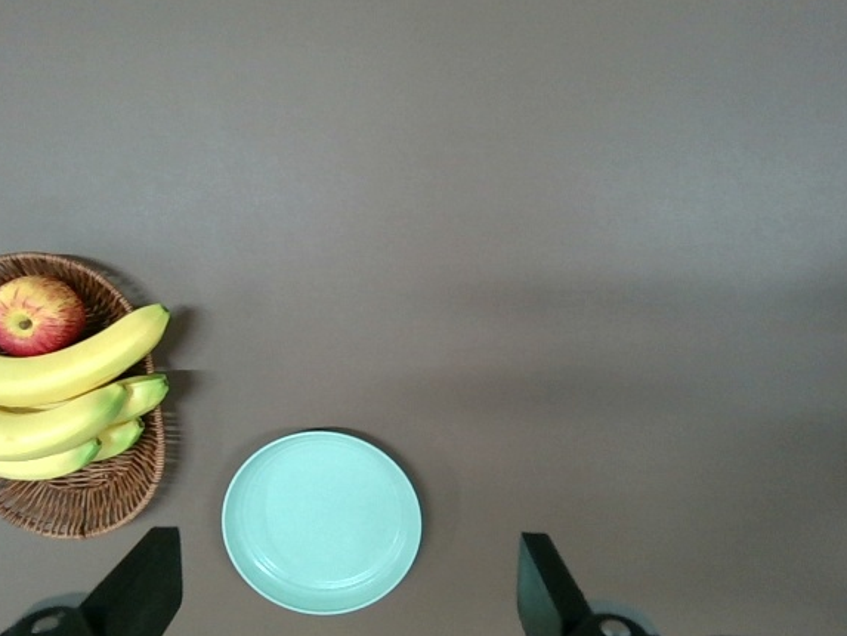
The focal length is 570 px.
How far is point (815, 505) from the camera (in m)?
0.59
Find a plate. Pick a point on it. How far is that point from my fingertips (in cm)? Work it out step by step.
Where the fingertips would meet: at (351, 564), depth ≈ 16.4 cm
Plate: at (324, 521), depth ≈ 59.0 cm
Forward = object depth - fingertip depth = 59.0 - 16.4 = 42.6 cm
Right of the fingertips ≈ -5.5 cm
Down from the fingertips ≈ 11.6 cm
Total distance = sqrt(forward^2 + right^2 + down^2) = sqrt(42.6^2 + (-5.5)^2 + 11.6^2) = 44.5 cm
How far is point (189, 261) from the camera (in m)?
0.55
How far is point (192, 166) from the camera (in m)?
0.53
